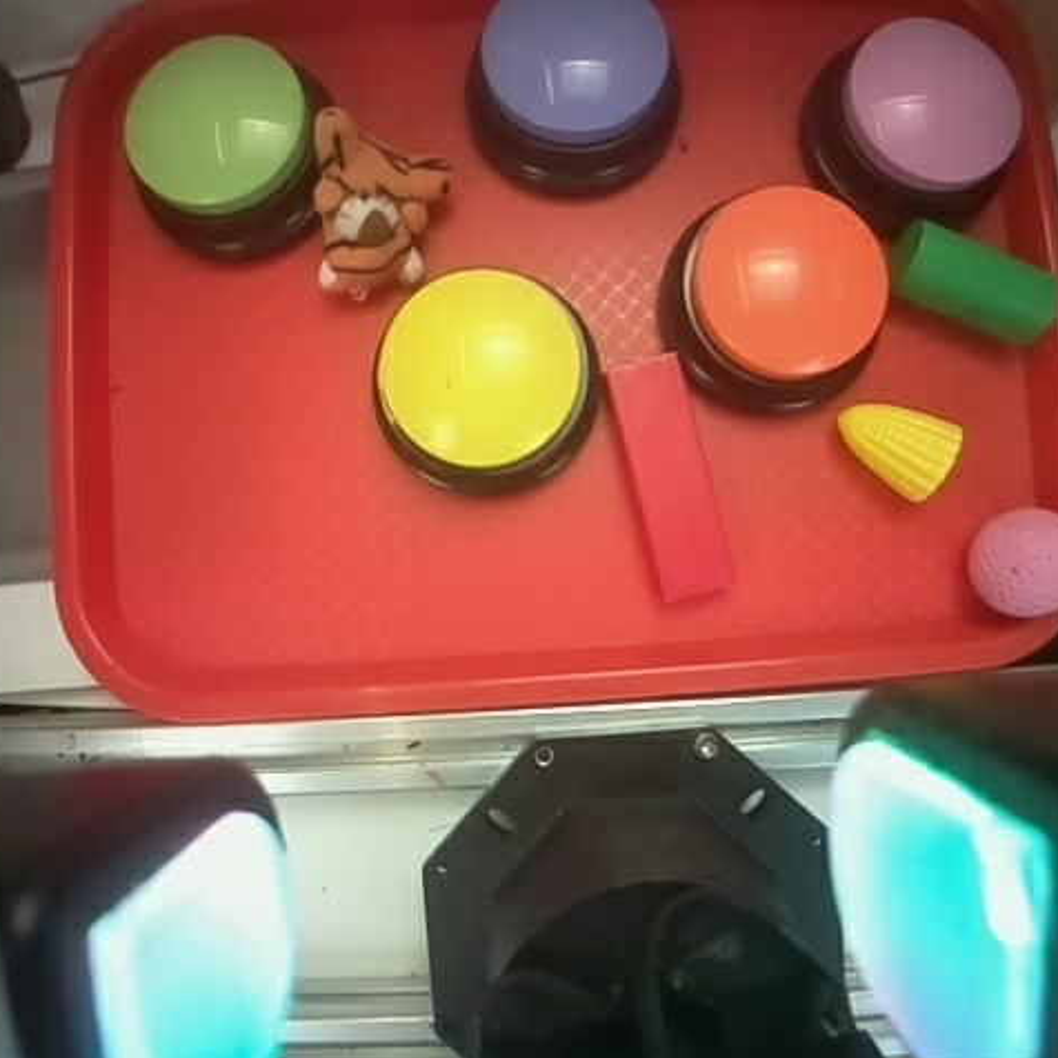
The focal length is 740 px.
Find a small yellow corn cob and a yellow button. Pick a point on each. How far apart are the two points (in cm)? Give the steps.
Small yellow corn cob: pixel (901, 450), depth ~ 26.9 cm
Yellow button: pixel (483, 370), depth ~ 25.6 cm
Offset in the image plane ~ 15.5 cm
Depth offset = 26.9 - 25.6 = 1.3 cm
Total distance = sqrt(offset in the image plane**2 + depth offset**2) = sqrt(15.5**2 + 1.3**2) = 15.6 cm
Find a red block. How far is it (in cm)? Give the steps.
Position in the image: (672, 476)
Edge pixels: (640, 362), (701, 597)
Span in the image = sqrt((701 - 640)**2 + (597 - 362)**2) = 243 px
Real span ~ 9.2 cm
Distance from the camera = focal length * real span / span in the image = 740 * 9.2 / 243 = 28.0 cm
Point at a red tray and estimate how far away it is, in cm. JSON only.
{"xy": [230, 599], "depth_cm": 29.0}
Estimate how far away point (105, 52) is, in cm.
28.7
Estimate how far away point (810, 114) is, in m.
0.290
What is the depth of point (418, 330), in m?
0.259
